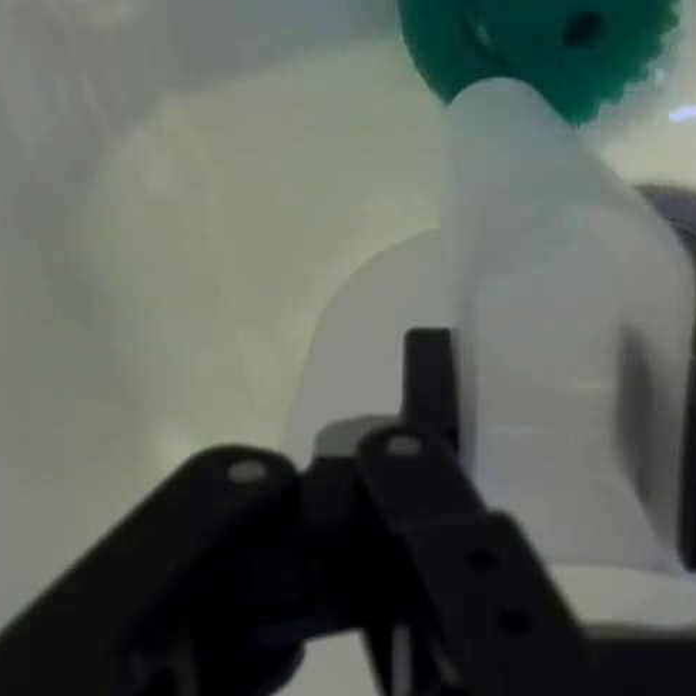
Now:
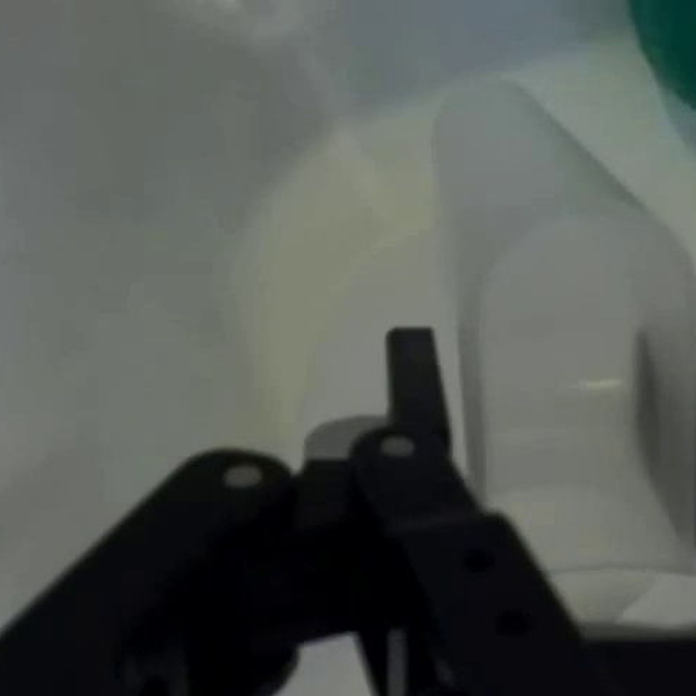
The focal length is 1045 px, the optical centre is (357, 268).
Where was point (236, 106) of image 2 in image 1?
[80, 83]
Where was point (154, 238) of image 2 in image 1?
[9, 193]
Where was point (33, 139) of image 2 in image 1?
out of view
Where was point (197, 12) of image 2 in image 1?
[45, 5]
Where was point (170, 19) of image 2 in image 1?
[22, 11]
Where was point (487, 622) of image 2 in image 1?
on the gripper
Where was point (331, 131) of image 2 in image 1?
[161, 106]
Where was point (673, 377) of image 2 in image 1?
on the gripper
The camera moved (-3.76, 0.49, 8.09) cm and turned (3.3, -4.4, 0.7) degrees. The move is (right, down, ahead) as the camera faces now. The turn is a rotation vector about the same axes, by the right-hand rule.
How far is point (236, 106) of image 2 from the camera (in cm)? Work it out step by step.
In image 1: (80, 83)
Lens distortion: small
Without the rotation = (80, 83) rotated by (-3.3, 4.4, -0.7) degrees = (164, 150)
Disparity in x = 164 − 236 = -72 px
Pixels from centre = 164 − 357 = -193 px
Depth = (focal length × move right − pixels from centre × move ahead) / disparity = (1045 × (-3.76) − (-193) × 8.09) / (-72) = (-3929.2 − (-1561.37)) / (-72) = -2367.83 / (-72) = 32.9 cm
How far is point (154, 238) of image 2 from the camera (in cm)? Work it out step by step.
In image 1: (9, 193)
Lens distortion: small
Without the rotation = (9, 193) rotated by (-3.3, 4.4, -0.7) degrees = (96, 258)
Disparity in x = 96 − 154 = -58 px
Pixels from centre = 96 − 357 = -261 px
Depth = (focal length × move right − pixels from centre × move ahead) / disparity = (1045 × (-3.76) − (-261) × 8.09) / (-58) = (-3929.2 − (-2111.49)) / (-58) = -1817.71 / (-58) = 31.3 cm
